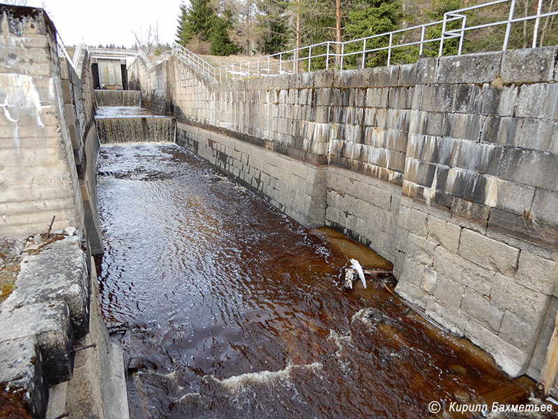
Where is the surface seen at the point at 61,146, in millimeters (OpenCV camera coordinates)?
(-2626, -760, 4266)

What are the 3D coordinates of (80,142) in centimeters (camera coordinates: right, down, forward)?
(-457, -153, 816)

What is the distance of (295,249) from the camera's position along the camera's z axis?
8695 mm

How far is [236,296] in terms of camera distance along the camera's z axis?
6777 mm

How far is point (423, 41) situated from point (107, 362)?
279 inches

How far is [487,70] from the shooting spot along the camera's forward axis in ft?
16.0

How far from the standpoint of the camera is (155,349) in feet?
17.7

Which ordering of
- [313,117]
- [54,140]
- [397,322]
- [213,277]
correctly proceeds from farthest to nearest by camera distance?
1. [313,117]
2. [213,277]
3. [397,322]
4. [54,140]

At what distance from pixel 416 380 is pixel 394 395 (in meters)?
0.44

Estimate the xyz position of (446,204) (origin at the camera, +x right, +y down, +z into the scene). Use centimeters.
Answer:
(266, -7, 565)

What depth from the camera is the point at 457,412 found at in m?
4.36

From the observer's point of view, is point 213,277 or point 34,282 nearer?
point 34,282

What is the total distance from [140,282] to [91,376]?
13.4 ft

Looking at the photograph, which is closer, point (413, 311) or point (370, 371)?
point (370, 371)

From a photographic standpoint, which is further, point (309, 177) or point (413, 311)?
point (309, 177)

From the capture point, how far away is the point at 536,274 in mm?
4434

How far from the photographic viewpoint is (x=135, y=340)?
5.55 meters

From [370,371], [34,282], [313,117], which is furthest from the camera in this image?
[313,117]

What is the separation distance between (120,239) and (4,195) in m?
5.15

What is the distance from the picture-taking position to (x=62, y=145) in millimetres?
4270

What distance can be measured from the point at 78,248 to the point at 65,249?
0.42 ft

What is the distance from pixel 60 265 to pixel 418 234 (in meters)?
5.33

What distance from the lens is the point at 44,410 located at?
2232 millimetres
